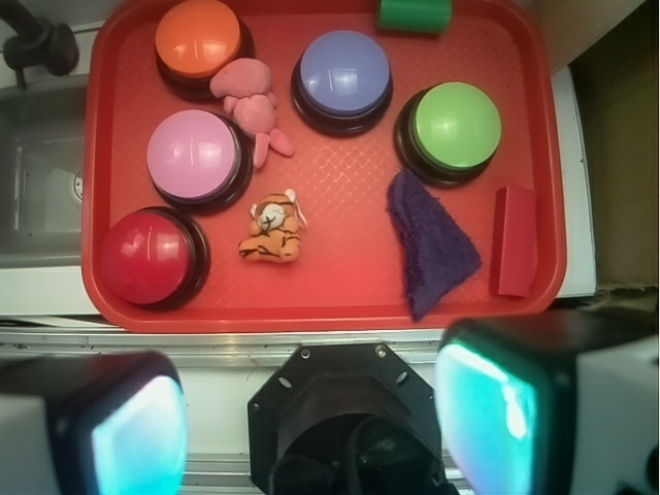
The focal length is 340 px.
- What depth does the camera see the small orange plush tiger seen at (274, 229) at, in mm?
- around 259mm
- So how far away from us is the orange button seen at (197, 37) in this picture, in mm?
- around 256mm
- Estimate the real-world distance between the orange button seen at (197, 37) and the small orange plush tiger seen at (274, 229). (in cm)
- around 16.3cm
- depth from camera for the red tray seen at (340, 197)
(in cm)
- around 29.1cm
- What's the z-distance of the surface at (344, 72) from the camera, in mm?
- around 260mm
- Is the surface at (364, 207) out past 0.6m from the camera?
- no
